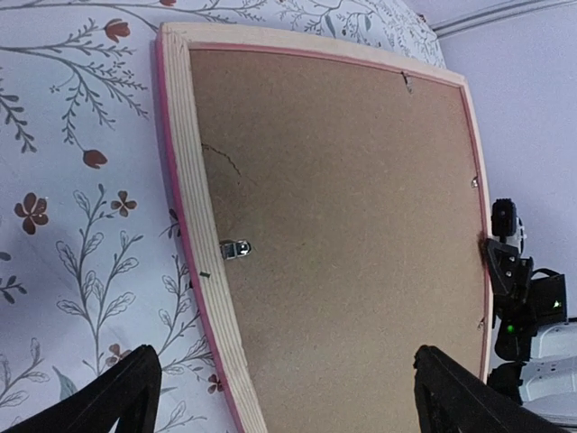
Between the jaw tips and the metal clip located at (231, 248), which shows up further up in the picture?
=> In the picture, the metal clip located at (231, 248) appears further up.
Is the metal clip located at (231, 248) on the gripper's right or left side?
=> Relative to my fingers, the metal clip located at (231, 248) is on my left.
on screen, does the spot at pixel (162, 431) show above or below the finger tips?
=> In the photo, the spot at pixel (162, 431) is below the finger tips.
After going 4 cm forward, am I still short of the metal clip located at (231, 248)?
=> yep
